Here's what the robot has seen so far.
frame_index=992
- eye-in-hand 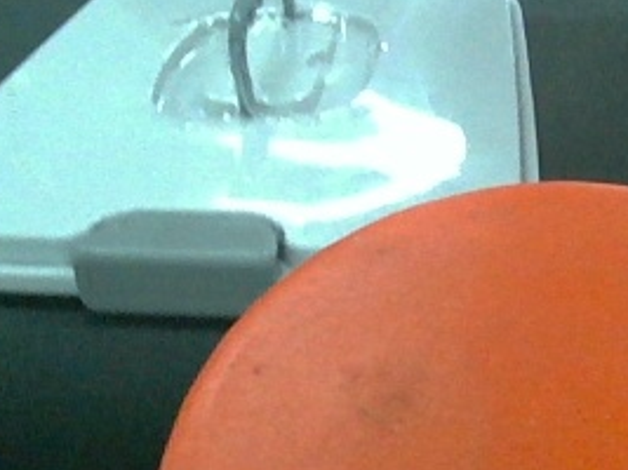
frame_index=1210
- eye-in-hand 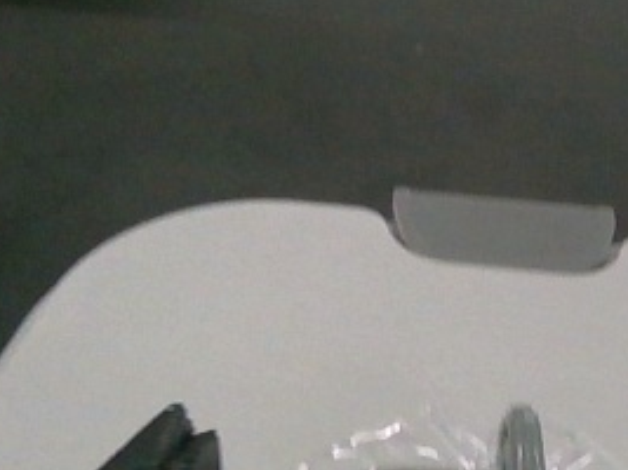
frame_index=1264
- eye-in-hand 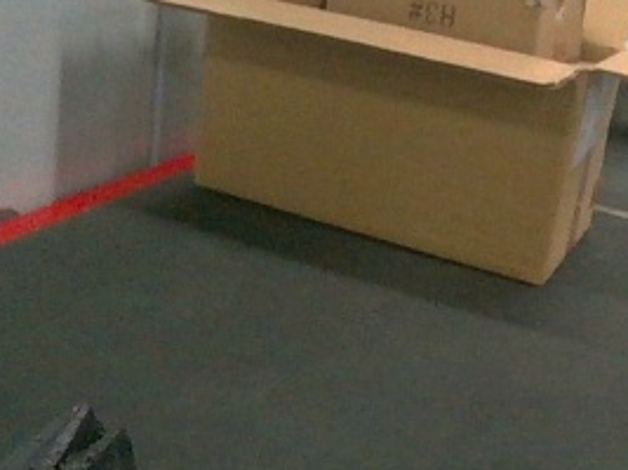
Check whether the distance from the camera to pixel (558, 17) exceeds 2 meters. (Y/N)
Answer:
N
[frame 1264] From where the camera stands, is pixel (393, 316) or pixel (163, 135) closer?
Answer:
pixel (393, 316)
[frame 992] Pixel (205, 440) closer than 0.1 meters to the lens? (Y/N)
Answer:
Y
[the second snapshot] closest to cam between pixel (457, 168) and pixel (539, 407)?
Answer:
pixel (539, 407)
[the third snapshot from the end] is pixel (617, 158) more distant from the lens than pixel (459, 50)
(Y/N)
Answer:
N
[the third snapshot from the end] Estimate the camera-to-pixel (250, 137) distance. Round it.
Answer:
0.40 meters
